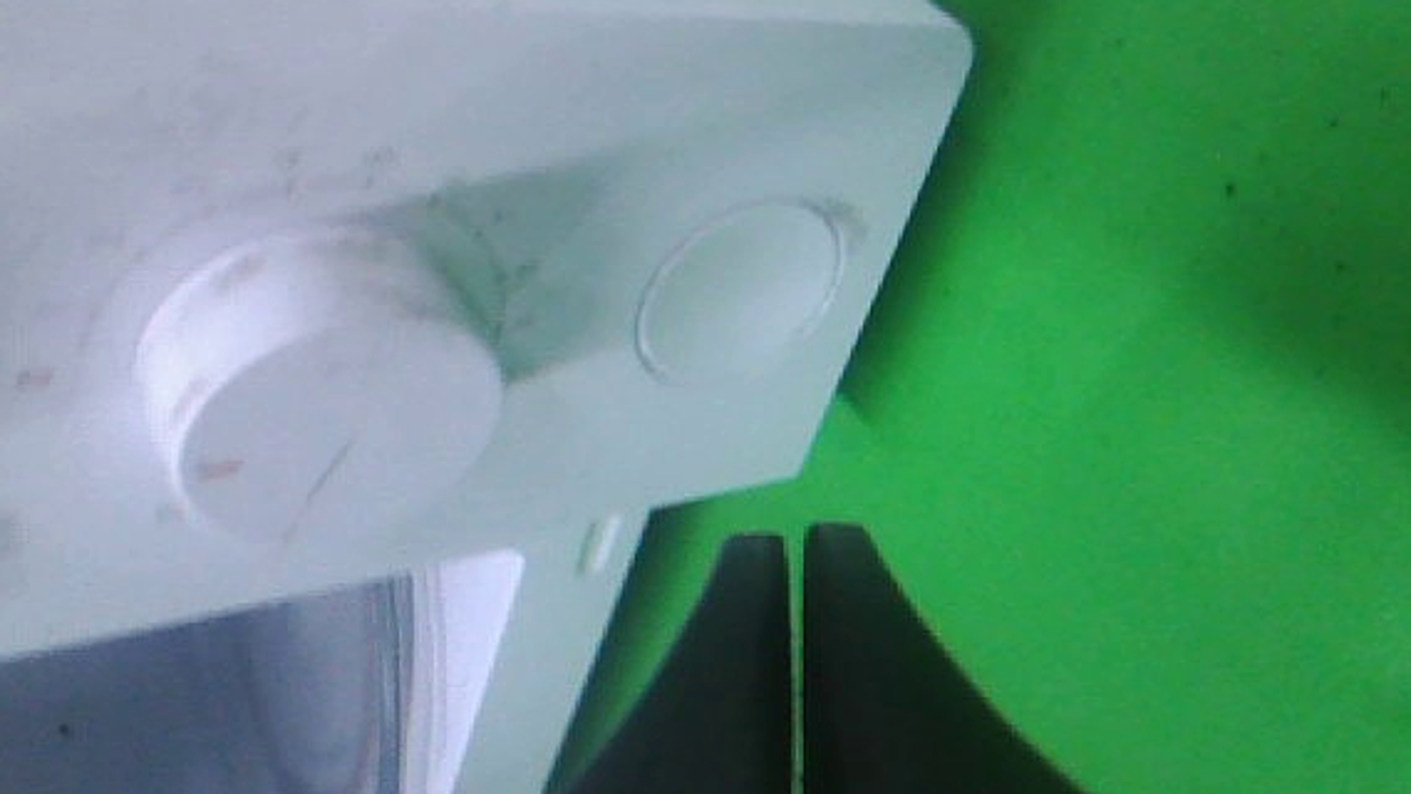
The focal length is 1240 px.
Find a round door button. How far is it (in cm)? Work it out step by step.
Location: (742, 281)
Edges: (657, 377), (820, 213)
Span in the image = √((820 - 657)² + (377 - 213)²) = 231 px
Real span ≈ 3.4 cm
Distance = focal length × real span / span in the image = 1240 × 3.4 / 231 = 18.3 cm
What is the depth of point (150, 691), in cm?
36.7
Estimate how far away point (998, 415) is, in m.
0.200
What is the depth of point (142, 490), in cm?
14.9
